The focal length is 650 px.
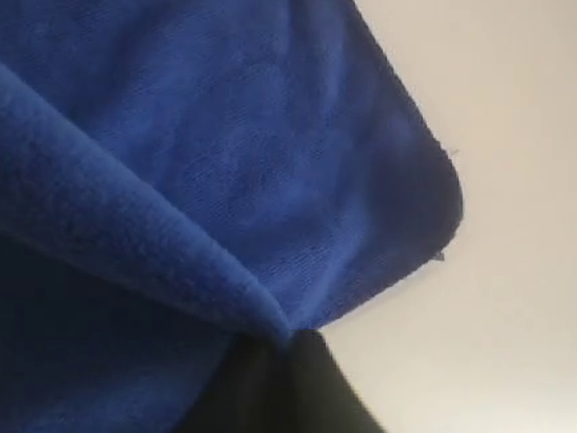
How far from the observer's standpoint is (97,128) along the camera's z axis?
19.0 centimetres

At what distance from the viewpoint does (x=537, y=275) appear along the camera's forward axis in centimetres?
27.8

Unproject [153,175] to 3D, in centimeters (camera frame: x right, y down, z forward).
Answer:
(-4.1, -1.2, 19.7)

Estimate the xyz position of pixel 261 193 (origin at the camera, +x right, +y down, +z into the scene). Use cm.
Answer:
(-0.9, -0.8, 21.1)

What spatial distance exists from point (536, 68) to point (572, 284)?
0.10 metres

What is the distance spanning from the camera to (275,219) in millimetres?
212

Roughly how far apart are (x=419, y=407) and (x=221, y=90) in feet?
0.44

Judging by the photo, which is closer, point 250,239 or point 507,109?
point 250,239

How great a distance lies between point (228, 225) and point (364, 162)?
57 mm

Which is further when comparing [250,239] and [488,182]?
[488,182]

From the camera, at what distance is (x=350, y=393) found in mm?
92

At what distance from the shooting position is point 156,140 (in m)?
0.20

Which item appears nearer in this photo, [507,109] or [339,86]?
[339,86]

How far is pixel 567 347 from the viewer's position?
27.9 centimetres

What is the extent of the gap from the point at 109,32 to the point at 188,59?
0.03 meters

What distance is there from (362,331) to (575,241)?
0.387 feet

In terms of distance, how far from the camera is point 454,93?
0.895ft

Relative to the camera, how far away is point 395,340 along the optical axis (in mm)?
240

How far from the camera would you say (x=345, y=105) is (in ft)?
0.75

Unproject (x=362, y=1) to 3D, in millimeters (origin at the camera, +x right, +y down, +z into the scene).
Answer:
(29, -84, 257)

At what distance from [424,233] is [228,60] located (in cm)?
9.2
